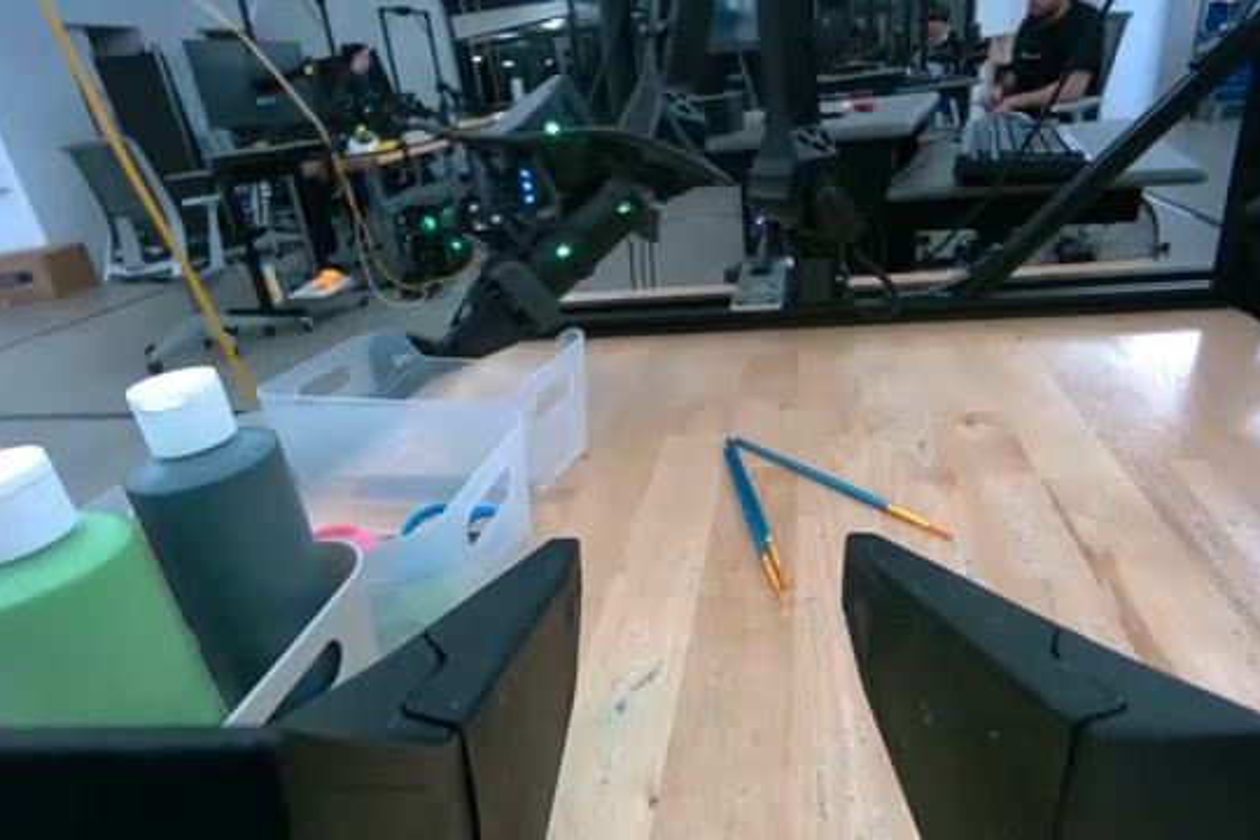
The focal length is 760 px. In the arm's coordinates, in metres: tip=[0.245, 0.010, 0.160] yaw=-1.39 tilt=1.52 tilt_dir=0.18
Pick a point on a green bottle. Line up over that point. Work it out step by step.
Green bottle: pixel (52, 614)
Spot straight below the gripper: below the picture
Offset right in the picture ≈ -0.165 m
Offset up in the picture ≈ 0.065 m
Picture right, in the arm's axes = (cos(yaw), sin(yaw)) = (cos(-1.39), sin(-1.39)) = (0.180, -0.984)
Picture up, in the arm's axes = (-sin(yaw), cos(yaw)) = (0.984, 0.180)
Move = offset right × picture right + offset up × picture up = -0.165 × (0.180, -0.984) + 0.065 × (0.984, 0.180) = (0.034, 0.174) m
New position = tip + move = (0.245, 0.010) + (0.034, 0.174) = (0.279, 0.184) m
Length of the move = √(0.034² + 0.174²) = 0.177 m
Lined up before the move (within 0.02 m)? 0.177 ≥ 0.02, so no
